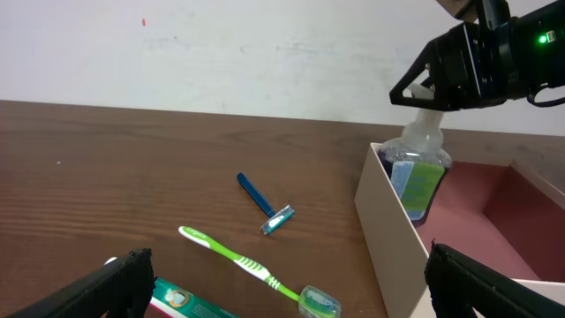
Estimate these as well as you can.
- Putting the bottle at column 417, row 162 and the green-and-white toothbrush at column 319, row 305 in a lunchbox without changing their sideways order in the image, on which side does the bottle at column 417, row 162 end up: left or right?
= right
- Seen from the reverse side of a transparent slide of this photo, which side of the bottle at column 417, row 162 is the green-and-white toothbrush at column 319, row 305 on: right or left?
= right
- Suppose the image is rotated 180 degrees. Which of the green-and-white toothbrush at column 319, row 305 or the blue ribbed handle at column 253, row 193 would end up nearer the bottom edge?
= the blue ribbed handle
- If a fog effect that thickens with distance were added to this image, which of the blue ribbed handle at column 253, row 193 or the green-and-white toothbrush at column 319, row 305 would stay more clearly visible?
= the green-and-white toothbrush
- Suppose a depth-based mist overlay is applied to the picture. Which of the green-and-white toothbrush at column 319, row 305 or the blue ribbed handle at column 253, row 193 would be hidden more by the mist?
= the blue ribbed handle
